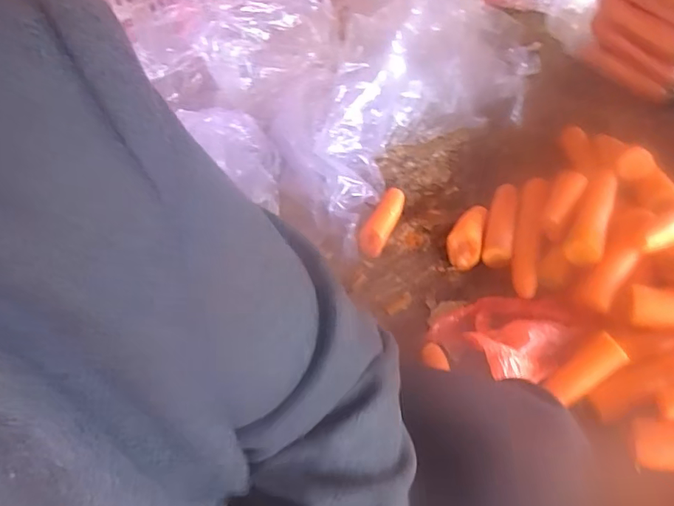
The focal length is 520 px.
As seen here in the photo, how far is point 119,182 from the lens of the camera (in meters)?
0.163

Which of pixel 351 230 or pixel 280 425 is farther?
pixel 351 230

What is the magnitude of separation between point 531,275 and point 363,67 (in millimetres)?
372

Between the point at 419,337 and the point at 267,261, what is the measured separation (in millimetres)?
406

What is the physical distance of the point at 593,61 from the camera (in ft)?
3.142

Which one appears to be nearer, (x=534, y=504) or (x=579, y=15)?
(x=534, y=504)

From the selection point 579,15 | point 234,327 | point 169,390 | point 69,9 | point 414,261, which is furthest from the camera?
point 579,15

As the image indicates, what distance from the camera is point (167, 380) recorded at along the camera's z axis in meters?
0.190

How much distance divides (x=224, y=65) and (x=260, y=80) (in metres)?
0.062

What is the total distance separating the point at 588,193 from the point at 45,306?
2.059 feet

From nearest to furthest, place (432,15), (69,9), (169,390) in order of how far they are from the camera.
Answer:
(69,9), (169,390), (432,15)

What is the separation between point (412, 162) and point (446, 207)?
117 millimetres

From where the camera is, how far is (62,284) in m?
0.161

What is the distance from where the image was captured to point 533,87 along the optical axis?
3.374 ft

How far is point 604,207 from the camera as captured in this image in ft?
2.029

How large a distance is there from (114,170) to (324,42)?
0.802 m

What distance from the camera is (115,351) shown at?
6.89 inches

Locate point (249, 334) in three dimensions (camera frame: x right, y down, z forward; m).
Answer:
(-0.036, 0.034, 0.223)

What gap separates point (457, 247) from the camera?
0.675 meters

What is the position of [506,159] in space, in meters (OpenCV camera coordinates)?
(0.285, -0.158, 0.840)

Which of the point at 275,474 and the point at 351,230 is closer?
the point at 275,474

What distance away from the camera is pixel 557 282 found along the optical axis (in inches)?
24.21

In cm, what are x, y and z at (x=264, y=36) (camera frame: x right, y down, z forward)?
(-11.8, -35.8, 85.1)
